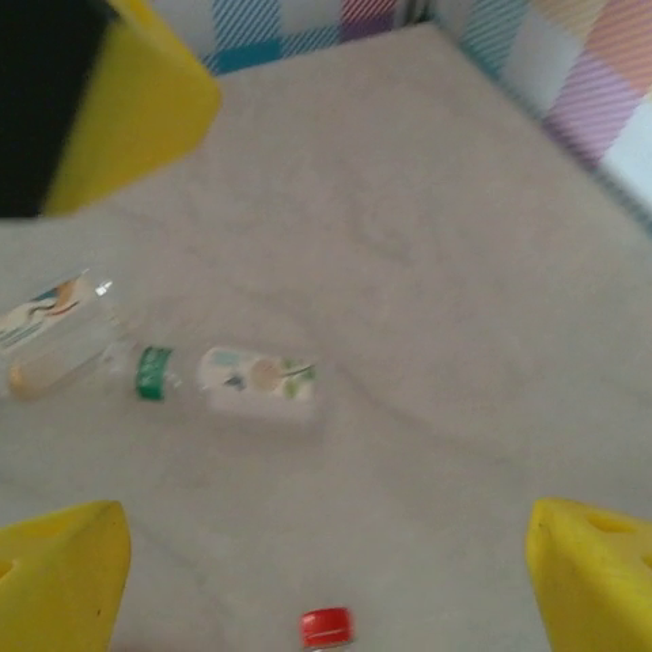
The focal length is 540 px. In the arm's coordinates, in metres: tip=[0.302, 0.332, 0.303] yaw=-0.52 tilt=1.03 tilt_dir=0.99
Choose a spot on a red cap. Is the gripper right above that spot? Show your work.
Red cap: pixel (323, 628)
Spot straight below the gripper: (281, 629)
Offset right in the image ≈ 0.022 m
Offset up in the image ≈ -0.001 m
Image right, in the arm's axes = (cos(yaw), sin(yaw)) = (cos(-0.52), sin(-0.52)) = (0.868, -0.497)
Image up, in the arm's axes = (-sin(yaw), cos(yaw)) = (0.497, 0.868)
Move = offset right * image right + offset up * image up = 0.022 * (0.868, -0.497) + (-0.001) * (0.497, 0.868) = (0.019, -0.012) m
Goal = tip + move = (0.302, 0.332) + (0.019, -0.012) = (0.321, 0.320) m
Distance to move = sqrt(0.019^2 + (-0.012)^2) = 0.022 m
Lined up (within 0.02 m)? 0.022 >= 0.02, so no
